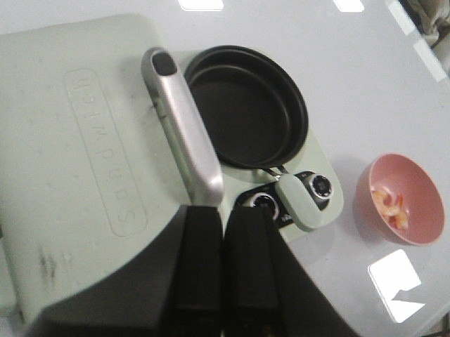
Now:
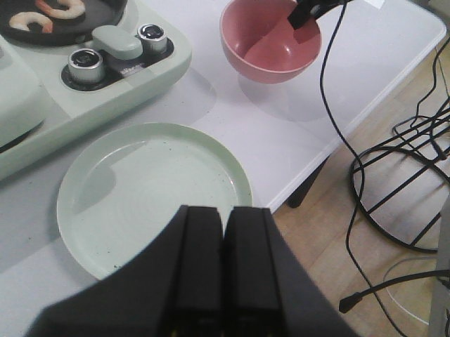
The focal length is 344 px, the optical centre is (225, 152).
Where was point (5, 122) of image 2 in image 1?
hidden
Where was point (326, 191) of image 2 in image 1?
hidden
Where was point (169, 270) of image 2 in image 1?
on the gripper
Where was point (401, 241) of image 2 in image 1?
out of view
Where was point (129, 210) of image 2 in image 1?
out of view
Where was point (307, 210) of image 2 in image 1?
hidden
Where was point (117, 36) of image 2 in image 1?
[302, 201]
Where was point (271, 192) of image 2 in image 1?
out of view
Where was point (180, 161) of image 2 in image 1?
hidden
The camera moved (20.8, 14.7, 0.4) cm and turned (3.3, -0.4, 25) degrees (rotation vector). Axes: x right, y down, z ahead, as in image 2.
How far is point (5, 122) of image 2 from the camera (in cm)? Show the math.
Same point in image 1: hidden, so can't triangulate
Estimated depth ≈ 27.7 cm
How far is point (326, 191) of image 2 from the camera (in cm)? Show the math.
Same point in image 1: hidden, so can't triangulate
Estimated depth ≈ 135.6 cm
